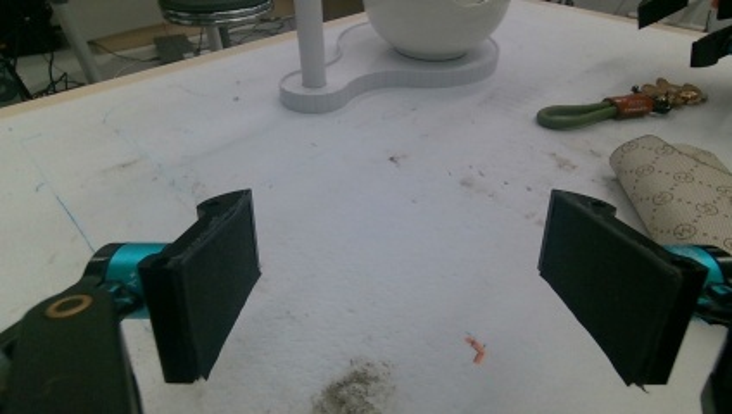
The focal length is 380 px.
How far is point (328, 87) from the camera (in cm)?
30.9
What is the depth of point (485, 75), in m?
0.360
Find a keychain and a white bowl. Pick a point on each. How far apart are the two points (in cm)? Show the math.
Keychain: at (656, 99), depth ~ 31.0 cm
White bowl: at (434, 30), depth ~ 31.7 cm
Difference across the image ~ 19.4 cm
Depth difference = 31.7 - 31.0 = 0.7 cm
Distance = sqrt(difference across the image**2 + depth difference**2) = sqrt(19.4**2 + 0.7**2) = 19.4 cm
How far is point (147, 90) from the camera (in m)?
0.329
